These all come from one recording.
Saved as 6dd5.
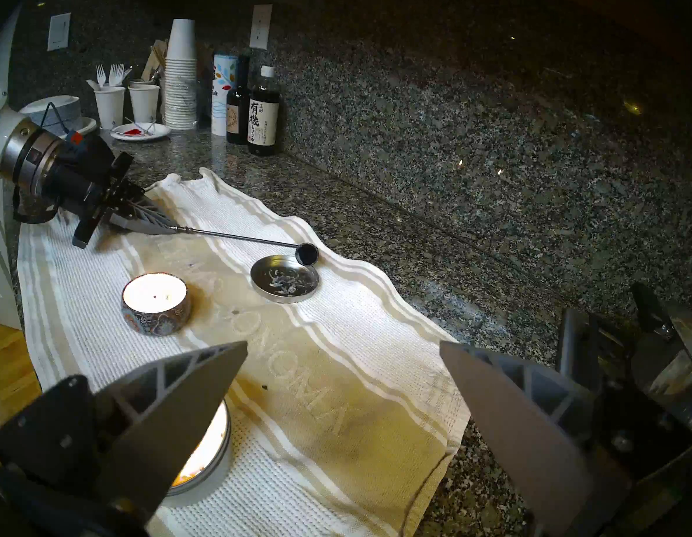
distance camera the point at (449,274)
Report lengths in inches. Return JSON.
{"estimate_in": 18.0}
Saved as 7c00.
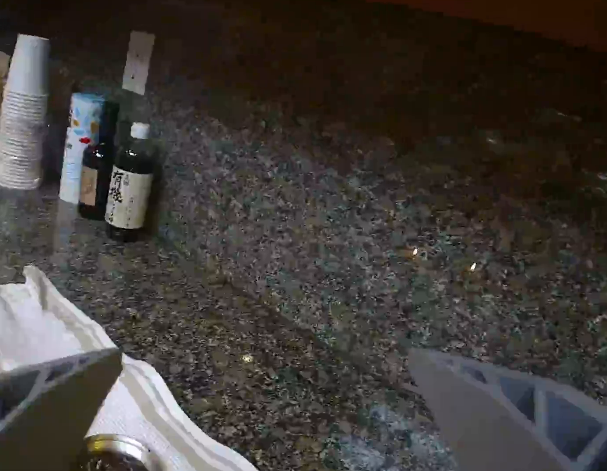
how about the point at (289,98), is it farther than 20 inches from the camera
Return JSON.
{"estimate": true}
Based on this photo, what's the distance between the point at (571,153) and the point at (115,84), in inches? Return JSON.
{"estimate_in": 30.3}
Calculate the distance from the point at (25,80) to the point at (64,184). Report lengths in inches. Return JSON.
{"estimate_in": 8.3}
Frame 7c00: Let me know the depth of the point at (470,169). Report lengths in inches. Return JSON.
{"estimate_in": 19.3}
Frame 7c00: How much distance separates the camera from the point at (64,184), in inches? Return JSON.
{"estimate_in": 31.4}
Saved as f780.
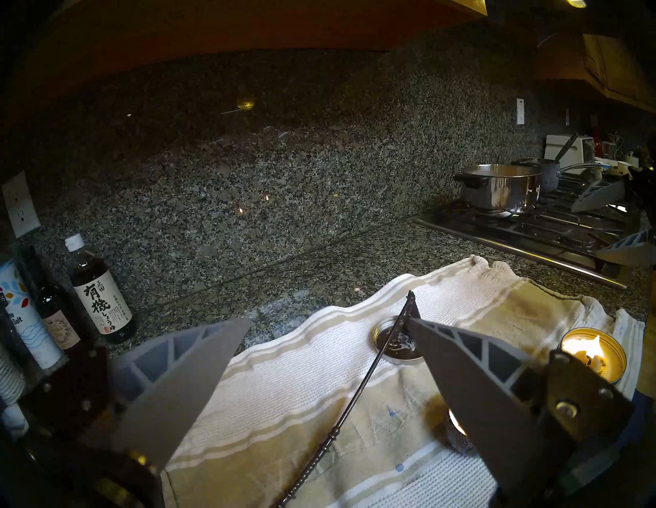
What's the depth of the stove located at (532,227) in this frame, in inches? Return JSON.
{"estimate_in": 19.9}
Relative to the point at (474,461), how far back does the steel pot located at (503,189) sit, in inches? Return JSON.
{"estimate_in": 14.2}
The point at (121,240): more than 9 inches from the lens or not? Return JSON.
{"estimate": true}
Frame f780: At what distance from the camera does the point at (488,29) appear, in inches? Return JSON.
{"estimate_in": 27.4}
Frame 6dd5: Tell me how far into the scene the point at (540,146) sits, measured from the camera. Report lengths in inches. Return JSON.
{"estimate_in": 16.5}
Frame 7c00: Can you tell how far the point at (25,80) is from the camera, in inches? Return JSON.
{"estimate_in": 28.8}
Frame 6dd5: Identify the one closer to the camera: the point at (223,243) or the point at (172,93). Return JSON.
{"estimate": "point at (223,243)"}
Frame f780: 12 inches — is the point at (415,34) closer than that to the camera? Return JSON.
{"estimate": false}
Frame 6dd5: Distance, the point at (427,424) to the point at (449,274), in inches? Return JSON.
{"estimate_in": 10.7}
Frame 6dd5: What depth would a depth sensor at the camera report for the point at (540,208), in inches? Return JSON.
{"estimate_in": 17.9}
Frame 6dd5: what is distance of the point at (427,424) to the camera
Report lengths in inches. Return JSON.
{"estimate_in": 9.3}
